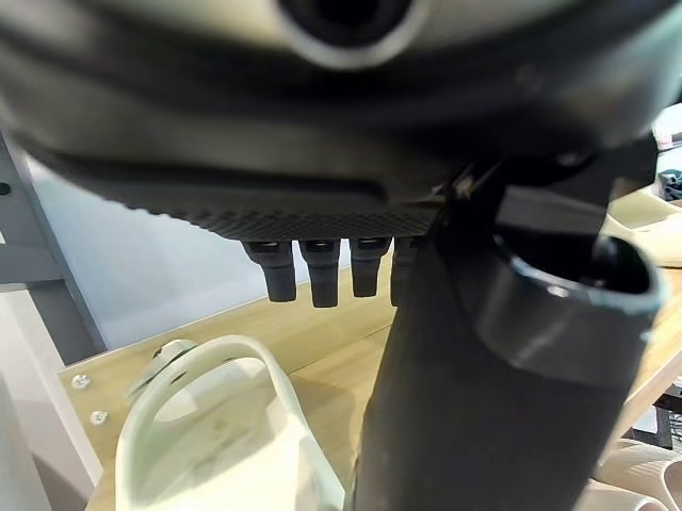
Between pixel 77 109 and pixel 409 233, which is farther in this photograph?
pixel 409 233

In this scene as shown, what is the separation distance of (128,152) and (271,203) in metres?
0.02

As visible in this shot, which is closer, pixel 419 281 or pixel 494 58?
pixel 494 58

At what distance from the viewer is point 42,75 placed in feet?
0.14

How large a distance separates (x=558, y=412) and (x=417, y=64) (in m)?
0.06

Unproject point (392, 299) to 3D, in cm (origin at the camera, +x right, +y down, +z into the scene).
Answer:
(1.8, 1.5, 15.7)

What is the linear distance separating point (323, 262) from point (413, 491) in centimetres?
8.6

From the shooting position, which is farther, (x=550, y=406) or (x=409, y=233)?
(x=409, y=233)

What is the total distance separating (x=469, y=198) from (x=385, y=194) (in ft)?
0.05

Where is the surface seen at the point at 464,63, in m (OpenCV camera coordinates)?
(0.015, -0.028, 0.045)

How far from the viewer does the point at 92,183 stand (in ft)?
0.19

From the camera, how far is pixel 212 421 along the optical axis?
0.19 meters

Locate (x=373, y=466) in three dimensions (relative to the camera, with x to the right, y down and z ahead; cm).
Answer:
(0.4, 4.9, 8.1)

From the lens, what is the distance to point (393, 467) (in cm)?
7.4

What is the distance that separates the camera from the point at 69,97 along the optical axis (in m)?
0.05

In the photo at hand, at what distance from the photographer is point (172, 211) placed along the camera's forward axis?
6.6cm

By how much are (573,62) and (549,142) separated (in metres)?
0.01

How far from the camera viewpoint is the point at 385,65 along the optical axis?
0.04 meters

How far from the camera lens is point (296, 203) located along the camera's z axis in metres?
0.06

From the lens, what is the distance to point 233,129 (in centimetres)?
5.3

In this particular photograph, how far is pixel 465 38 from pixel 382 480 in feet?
0.29
